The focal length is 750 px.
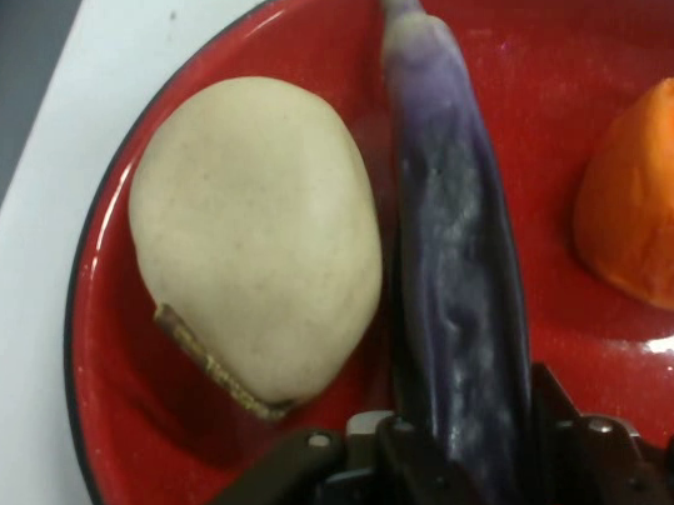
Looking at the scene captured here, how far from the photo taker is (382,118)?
0.266m

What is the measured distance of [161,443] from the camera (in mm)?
218

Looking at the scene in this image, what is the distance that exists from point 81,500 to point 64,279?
0.074 metres

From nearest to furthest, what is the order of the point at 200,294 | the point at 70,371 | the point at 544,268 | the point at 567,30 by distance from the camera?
the point at 200,294 < the point at 70,371 < the point at 544,268 < the point at 567,30

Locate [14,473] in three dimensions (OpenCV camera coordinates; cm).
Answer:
(-9.8, 6.8, 23.3)

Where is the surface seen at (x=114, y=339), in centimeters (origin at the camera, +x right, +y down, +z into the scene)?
(-6.5, 2.6, 22.4)

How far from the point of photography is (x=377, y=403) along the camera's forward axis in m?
0.228

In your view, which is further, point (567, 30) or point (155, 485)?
point (567, 30)

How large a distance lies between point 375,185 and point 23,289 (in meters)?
0.124

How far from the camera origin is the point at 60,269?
10.21 inches

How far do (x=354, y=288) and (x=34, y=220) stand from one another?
0.133 meters

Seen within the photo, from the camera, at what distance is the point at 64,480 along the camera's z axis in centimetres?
23.0

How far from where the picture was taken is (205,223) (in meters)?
0.191

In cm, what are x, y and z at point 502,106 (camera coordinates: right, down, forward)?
(5.7, -5.0, 26.2)

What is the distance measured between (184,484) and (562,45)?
0.189 metres

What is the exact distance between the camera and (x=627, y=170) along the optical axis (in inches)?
7.95

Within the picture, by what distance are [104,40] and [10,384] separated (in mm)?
136

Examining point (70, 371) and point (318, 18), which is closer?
point (70, 371)

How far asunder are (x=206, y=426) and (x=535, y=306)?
107mm

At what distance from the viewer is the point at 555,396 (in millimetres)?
161

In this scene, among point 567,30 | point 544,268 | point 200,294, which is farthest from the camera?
point 567,30

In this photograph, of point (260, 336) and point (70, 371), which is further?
point (70, 371)

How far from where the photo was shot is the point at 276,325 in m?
0.190
